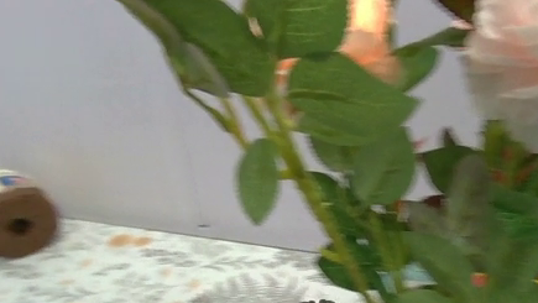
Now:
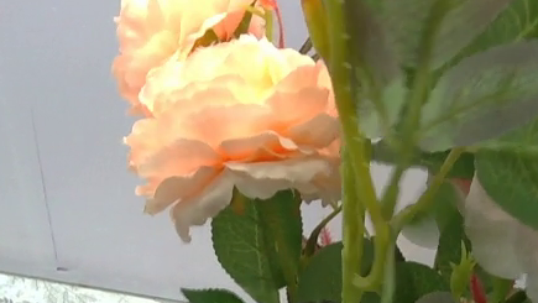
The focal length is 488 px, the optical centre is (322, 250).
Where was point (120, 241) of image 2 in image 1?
hidden
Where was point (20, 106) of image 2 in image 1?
[166, 89]
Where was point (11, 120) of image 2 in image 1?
[160, 101]
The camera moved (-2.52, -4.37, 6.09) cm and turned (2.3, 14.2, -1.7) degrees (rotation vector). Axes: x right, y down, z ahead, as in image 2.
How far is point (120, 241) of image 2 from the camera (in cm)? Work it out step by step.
Match in image 1: hidden, so can't triangulate
Estimated depth ≈ 63.4 cm
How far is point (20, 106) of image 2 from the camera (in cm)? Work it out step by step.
Match in image 1: (166, 89)
Lens distortion: small
Without the rotation = (166, 89) rotated by (-2.3, -14.2, 1.7) degrees = (27, 86)
Shift in y = 86 - 106 = -20 px
Pixels from centre = 86 - 250 = -164 px
Depth = (focal length · move down - pixels from centre · move ahead) / shift = (488 · (-4.37) - (-164) · 6.09) / (-20) = (-2132.56 - (-998.76)) / (-20) = -1133.8 / (-20) = 56.7 cm
